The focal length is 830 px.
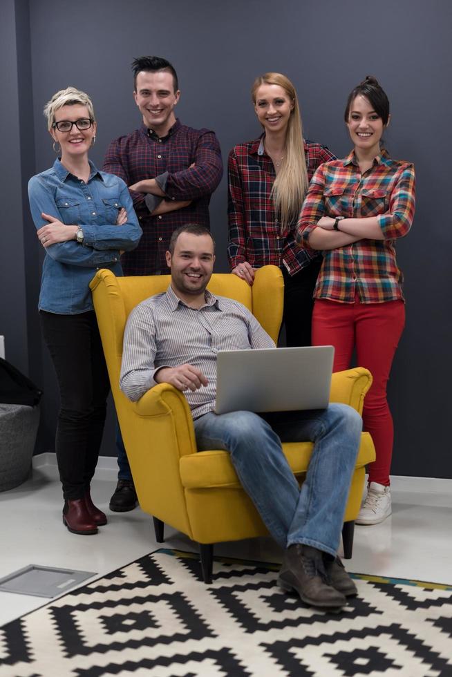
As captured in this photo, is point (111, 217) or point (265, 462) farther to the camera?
point (111, 217)

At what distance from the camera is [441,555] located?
9.51 feet

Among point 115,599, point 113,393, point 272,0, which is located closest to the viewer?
point 115,599

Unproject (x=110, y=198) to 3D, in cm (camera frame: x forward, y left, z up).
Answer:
(325, 46, 55)

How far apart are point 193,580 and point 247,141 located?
2.05 meters

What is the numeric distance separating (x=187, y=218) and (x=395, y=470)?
152cm

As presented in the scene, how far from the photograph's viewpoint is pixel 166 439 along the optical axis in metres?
2.70

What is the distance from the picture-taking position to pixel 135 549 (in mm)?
3010

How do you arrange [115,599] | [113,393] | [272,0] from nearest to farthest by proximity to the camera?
[115,599] < [113,393] < [272,0]

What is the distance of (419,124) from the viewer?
3711 mm

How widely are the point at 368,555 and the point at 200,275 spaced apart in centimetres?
115

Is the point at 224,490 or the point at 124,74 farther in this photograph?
the point at 124,74

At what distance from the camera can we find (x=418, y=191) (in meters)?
3.76

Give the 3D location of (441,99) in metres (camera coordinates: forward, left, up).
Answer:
(3.67, -0.96, 1.06)

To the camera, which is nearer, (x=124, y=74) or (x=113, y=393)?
(x=113, y=393)

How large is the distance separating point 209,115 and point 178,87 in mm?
205

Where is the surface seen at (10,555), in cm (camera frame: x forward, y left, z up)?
(298, 78, -78)

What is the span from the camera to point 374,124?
3.26 m

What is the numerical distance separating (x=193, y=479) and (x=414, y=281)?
1.69m

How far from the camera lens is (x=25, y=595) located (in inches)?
100

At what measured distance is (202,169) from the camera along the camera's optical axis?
11.4 feet

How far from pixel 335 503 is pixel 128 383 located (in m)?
0.80

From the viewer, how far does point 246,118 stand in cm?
400
